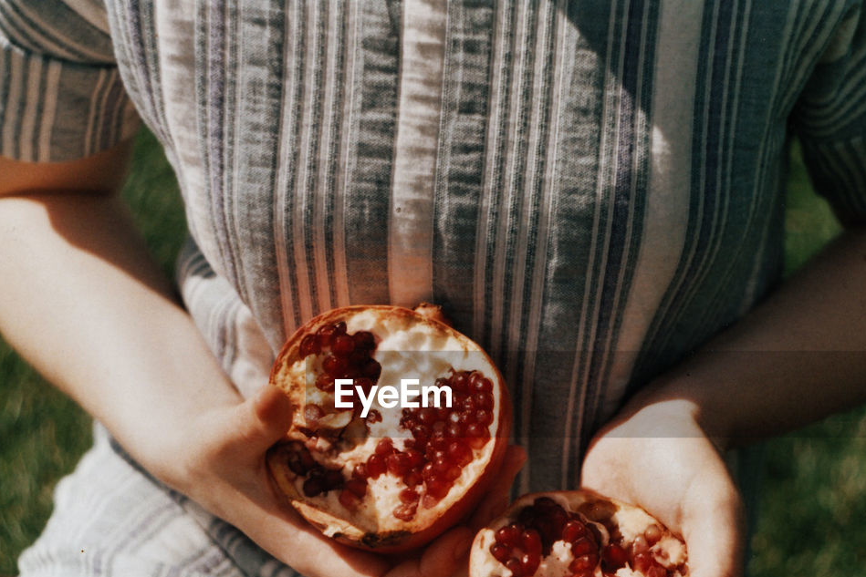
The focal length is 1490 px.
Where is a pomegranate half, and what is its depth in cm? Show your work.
Location: (388, 424)
Endpoints: (385, 307), (390, 550)
Size in pixels = sqrt((390 - 385)^2 + (550 - 307)^2) = 243 px
Actual size: about 9.0 cm
Distance from the camera = focal length * actual size / size in pixels = 1490 * 9.0 / 243 = 55.2 cm
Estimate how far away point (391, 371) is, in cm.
55.5
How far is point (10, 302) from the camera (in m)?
0.641
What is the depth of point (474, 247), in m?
0.527
